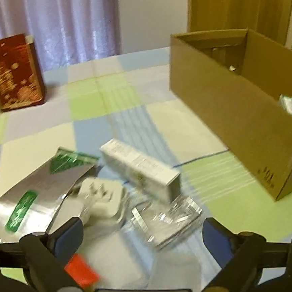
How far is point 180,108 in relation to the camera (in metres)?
0.489

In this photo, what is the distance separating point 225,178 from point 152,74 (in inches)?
13.74

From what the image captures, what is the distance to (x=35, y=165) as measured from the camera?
1.246ft

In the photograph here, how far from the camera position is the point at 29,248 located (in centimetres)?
8.2

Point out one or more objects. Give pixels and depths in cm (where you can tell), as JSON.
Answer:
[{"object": "white plug adapter", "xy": [100, 197], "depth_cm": 29.7}, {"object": "open cardboard box", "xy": [232, 105], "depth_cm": 35.0}, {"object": "clear plastic packet", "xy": [167, 220]}, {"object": "red box", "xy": [12, 73], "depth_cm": 44.6}, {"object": "long white carton", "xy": [140, 170], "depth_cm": 30.5}, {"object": "silver foil pouch", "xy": [41, 192], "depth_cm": 28.9}]

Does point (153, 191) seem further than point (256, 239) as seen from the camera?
Yes

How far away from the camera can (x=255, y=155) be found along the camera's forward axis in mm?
336

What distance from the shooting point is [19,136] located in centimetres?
43.5

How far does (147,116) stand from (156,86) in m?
0.117

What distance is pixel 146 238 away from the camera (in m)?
0.282

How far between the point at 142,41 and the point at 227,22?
0.476 metres

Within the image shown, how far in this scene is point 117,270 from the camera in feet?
0.835

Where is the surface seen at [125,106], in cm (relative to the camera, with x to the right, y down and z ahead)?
(-4.1, -7.9, 49.5)

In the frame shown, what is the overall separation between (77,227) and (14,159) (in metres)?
0.325

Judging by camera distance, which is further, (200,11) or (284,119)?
(200,11)

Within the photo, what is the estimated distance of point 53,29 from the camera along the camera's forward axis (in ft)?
4.278

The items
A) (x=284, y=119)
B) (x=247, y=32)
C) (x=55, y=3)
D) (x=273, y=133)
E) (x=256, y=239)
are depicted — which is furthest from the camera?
(x=55, y=3)

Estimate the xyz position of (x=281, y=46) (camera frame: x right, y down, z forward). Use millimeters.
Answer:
(281, -211, 437)
